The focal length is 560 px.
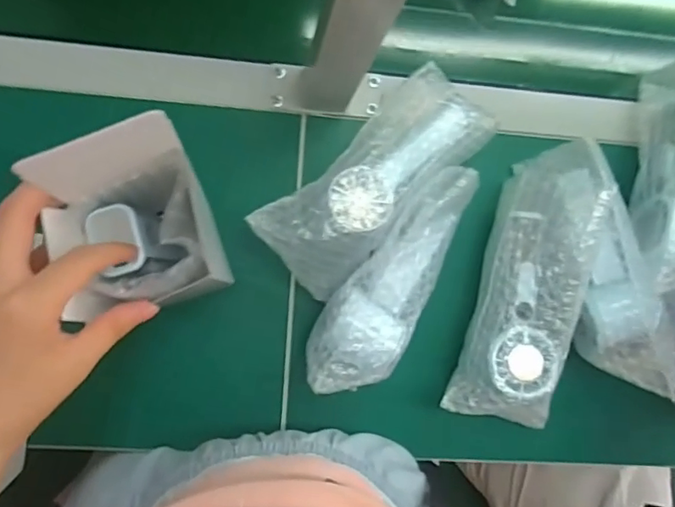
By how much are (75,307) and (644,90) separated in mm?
519

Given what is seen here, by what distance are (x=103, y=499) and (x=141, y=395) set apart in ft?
0.334

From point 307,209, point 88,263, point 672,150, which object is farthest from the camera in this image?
point 672,150

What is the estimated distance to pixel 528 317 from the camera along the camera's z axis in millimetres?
453

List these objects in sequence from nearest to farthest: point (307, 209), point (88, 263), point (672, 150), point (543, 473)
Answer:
1. point (88, 263)
2. point (307, 209)
3. point (672, 150)
4. point (543, 473)

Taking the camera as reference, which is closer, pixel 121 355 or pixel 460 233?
pixel 121 355

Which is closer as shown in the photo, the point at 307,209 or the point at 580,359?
the point at 307,209

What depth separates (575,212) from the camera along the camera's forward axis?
43.9 cm

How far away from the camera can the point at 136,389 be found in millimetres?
478

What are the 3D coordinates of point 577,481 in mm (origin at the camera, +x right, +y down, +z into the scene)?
(433, 412, 1030)

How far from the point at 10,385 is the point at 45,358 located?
0.061 ft

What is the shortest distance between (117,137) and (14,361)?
114mm

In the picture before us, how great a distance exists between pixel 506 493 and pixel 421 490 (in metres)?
0.803

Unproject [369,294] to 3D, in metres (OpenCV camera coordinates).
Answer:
(0.025, 0.032, 0.438)

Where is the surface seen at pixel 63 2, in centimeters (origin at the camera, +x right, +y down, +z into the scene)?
(-32.2, -29.3, 65.1)

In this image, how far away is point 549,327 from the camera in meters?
0.449

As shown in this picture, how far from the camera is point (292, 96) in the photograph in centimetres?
50.1

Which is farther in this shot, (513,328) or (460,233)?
(460,233)

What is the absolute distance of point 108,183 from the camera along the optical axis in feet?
1.001

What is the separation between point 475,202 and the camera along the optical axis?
0.535m

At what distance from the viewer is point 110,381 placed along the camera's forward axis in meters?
0.473

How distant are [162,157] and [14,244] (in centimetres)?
8.6

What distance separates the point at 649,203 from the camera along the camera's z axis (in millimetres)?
495
